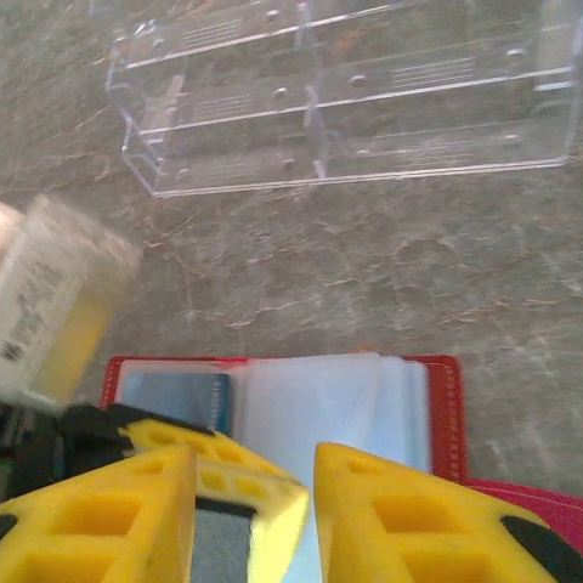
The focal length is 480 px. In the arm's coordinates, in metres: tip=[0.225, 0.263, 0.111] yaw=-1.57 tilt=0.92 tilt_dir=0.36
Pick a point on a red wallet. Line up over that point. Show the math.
Red wallet: at (448, 406)
Where the gripper would land: (367, 473)
Error right in the image ≈ 0.032 m
Error up in the image ≈ 0.022 m
Image right, in the arm's axes = (cos(yaw), sin(yaw)) = (cos(-1.57), sin(-1.57)) = (0.001, -1.000)
Image up, in the arm's axes = (-sin(yaw), cos(yaw)) = (1.000, 0.001)
Move = error right * image right + error up * image up = 0.032 * (0.001, -1.000) + 0.022 * (1.000, 0.001) = (0.022, -0.032) m
Target = tip + move = (0.225, 0.263) + (0.022, -0.032) = (0.247, 0.231) m
Length of the move = sqrt(0.022^2 + (-0.032)^2) = 0.039 m
Lined up before the move (within 0.02 m)? 0.039 >= 0.02, so no
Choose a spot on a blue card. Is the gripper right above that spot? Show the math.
Blue card: at (179, 400)
Where the gripper would land: (367, 473)
Error right in the image ≈ -0.079 m
Error up in the image ≈ 0.031 m
Image right, in the arm's axes = (cos(yaw), sin(yaw)) = (cos(-1.57), sin(-1.57)) = (0.001, -1.000)
Image up, in the arm's axes = (-sin(yaw), cos(yaw)) = (1.000, 0.001)
Move = error right * image right + error up * image up = -0.079 * (0.001, -1.000) + 0.031 * (1.000, 0.001) = (0.031, 0.079) m
Target = tip + move = (0.225, 0.263) + (0.031, 0.079) = (0.256, 0.342) m
Length of the move = sqrt(0.031^2 + 0.079^2) = 0.085 m
Lined up (within 0.02 m)? 0.085 >= 0.02, so no
